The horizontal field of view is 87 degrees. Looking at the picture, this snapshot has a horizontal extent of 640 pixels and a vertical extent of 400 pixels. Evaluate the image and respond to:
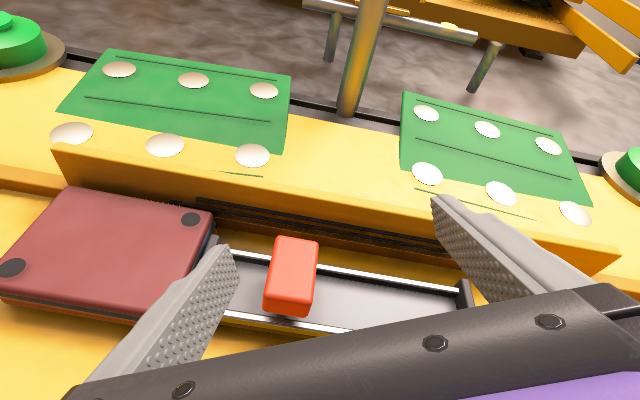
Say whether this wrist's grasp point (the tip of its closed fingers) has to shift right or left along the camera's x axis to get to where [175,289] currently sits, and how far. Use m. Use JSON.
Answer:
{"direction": "left", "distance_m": 0.067}

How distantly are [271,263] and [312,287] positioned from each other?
1.37 inches

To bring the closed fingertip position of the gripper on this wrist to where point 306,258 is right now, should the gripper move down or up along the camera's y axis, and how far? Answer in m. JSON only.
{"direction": "down", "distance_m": 0.022}

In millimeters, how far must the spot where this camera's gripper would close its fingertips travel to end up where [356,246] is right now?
154

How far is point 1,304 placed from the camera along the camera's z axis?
0.821 feet

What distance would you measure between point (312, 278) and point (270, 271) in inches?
1.21

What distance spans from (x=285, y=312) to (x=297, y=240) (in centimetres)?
5.4

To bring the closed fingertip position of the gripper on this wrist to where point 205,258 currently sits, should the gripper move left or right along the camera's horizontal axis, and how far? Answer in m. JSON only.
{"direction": "left", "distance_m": 0.064}

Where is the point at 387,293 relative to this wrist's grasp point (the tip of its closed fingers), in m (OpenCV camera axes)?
(0.054, 0.061, 0.115)

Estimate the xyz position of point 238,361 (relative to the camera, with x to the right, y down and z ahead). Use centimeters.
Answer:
(-1.7, 3.4, 7.2)

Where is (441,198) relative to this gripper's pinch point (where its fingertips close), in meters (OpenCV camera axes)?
(0.054, -0.023, -0.017)

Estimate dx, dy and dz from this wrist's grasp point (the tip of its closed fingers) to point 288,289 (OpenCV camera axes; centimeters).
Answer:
(-2.8, 4.0, 5.0)

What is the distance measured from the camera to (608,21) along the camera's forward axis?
2317 millimetres

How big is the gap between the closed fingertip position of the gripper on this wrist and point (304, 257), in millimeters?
75

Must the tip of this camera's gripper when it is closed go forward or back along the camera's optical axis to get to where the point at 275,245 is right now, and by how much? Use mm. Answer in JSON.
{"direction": "forward", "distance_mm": 74}

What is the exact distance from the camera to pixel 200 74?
497 millimetres

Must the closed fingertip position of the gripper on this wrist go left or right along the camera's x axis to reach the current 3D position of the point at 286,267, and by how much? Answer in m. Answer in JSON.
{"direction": "left", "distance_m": 0.031}

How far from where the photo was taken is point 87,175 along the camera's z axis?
30.0 cm

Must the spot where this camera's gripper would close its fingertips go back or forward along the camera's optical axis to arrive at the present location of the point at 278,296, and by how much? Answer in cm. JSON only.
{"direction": "forward", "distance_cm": 4.6}

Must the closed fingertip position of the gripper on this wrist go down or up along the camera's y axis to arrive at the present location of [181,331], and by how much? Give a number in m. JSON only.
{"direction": "down", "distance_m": 0.026}
